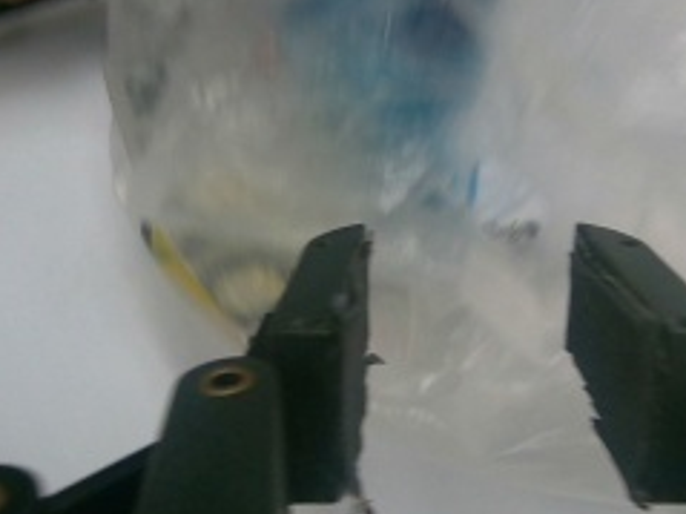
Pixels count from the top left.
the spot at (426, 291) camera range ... 21 centimeters
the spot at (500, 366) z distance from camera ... 19 centimeters
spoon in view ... no
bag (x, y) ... (615, 170)
